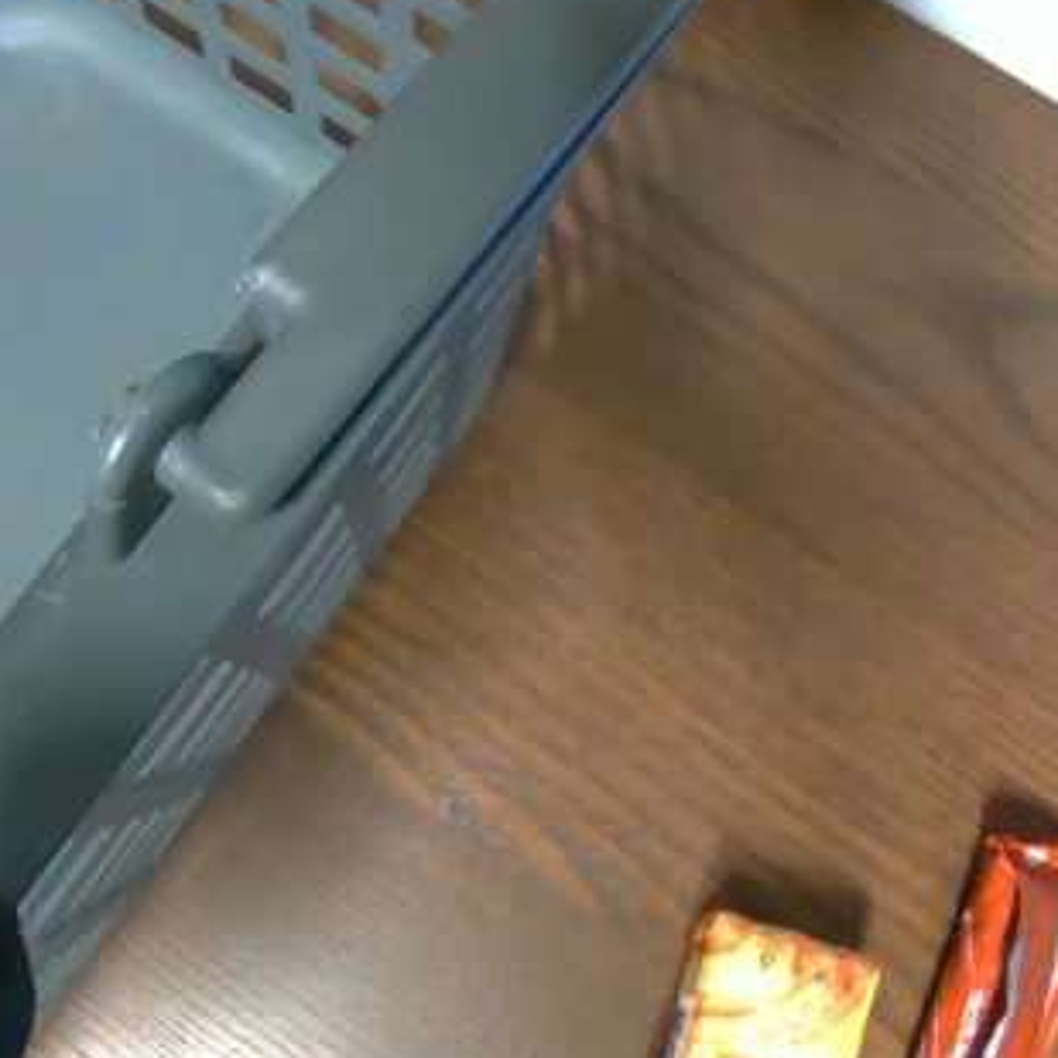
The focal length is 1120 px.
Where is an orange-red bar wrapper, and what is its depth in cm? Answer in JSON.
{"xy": [1042, 895], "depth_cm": 34.9}
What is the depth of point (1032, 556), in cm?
39.3
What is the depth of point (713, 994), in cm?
32.7
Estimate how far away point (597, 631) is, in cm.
37.8
